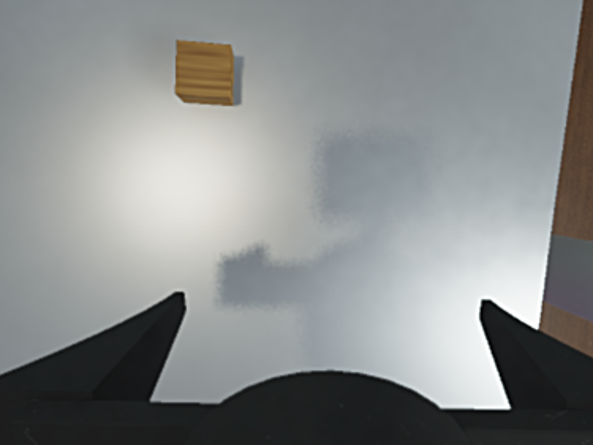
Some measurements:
<question>What's the left-right separation from the fingertips to the block (centimetres)?</question>
<answer>Best guess: 6.8 centimeters to the left.</answer>
<question>How far is the fingertip position from the spot at pixel (255, 11) (centimetres)?</question>
<answer>About 19.5 centimeters.</answer>
<question>find the forward offset of the block from the fingertips along the approach axis
Use centimetres.</question>
<answer>Something like 12.1 centimeters.</answer>
<question>By how much should the gripper move forward to bring its tips level with the spot at pixel (70, 304) (centimetres)?</question>
<answer>9.7 centimeters.</answer>
<question>Exercise: find the lateral displacement from the fingertips to the spot at pixel (70, 304). Use centimetres.</question>
<answer>Approximately 15.0 centimeters to the left.</answer>
